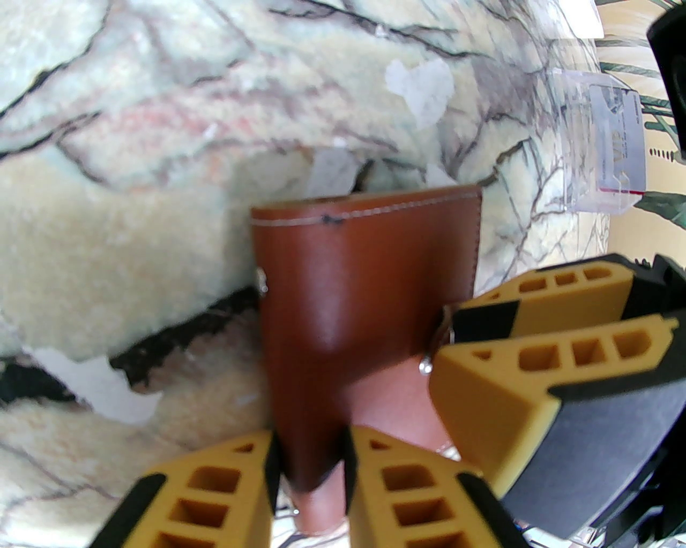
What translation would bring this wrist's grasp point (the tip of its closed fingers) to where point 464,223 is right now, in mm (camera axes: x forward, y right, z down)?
(4, 49, -57)

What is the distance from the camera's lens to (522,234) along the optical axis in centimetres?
15.9

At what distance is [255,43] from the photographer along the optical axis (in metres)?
0.068

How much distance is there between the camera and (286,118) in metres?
0.076

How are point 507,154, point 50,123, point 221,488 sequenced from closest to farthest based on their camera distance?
point 50,123, point 221,488, point 507,154

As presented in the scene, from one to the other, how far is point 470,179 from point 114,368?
0.128 meters

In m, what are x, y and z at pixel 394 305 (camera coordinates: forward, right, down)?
(0.084, 0.020, 0.010)

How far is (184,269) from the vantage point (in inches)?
2.75

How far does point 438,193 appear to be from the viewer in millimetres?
86

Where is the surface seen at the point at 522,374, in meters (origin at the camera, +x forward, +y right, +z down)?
(0.058, 0.041, 0.022)

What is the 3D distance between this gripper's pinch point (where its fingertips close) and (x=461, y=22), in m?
0.157

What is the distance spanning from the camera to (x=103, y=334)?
0.062 meters

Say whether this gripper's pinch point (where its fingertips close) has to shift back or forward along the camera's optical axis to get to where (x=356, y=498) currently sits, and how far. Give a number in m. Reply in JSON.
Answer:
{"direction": "back", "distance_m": 0.026}

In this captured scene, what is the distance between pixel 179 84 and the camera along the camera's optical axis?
0.061 m

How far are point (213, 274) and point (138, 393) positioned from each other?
0.104 feet

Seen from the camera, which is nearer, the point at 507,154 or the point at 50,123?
the point at 50,123

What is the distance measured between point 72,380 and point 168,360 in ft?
0.075

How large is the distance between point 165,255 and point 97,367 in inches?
1.11

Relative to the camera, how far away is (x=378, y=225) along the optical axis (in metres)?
0.074

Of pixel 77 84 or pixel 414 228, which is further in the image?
pixel 414 228

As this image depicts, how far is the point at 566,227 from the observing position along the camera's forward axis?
0.216 m

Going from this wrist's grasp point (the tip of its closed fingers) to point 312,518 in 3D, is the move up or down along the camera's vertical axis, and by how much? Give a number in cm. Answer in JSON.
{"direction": "down", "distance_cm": 3.5}

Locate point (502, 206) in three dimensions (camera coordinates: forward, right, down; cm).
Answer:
(14.1, 8.5, -2.5)

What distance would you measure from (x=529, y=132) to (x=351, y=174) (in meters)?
0.130

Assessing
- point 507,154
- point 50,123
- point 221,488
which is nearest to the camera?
point 50,123

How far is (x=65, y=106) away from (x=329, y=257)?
60mm
